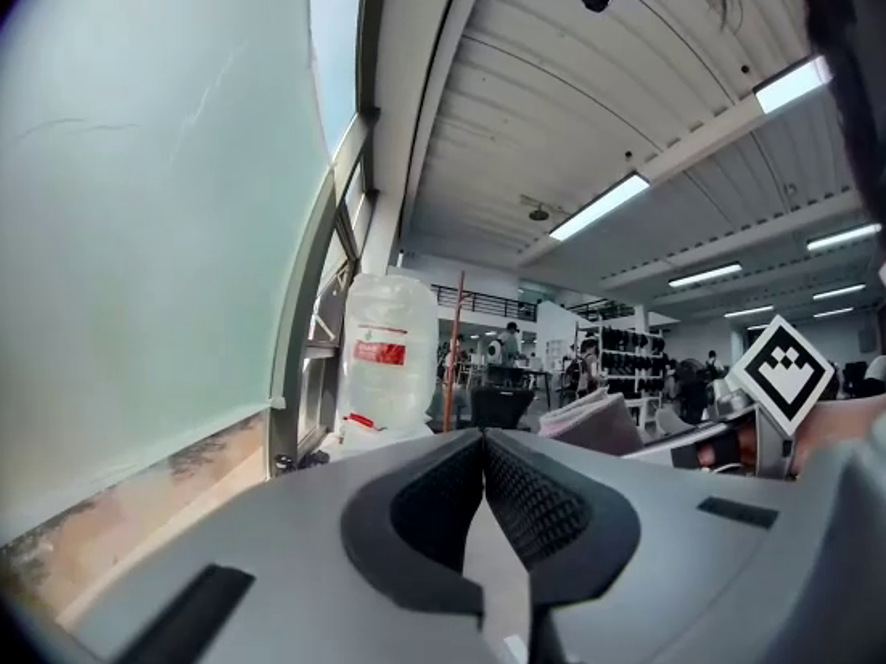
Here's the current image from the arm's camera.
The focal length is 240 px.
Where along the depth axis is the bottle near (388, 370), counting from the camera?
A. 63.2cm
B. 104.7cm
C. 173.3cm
A
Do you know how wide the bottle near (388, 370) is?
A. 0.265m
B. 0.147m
A
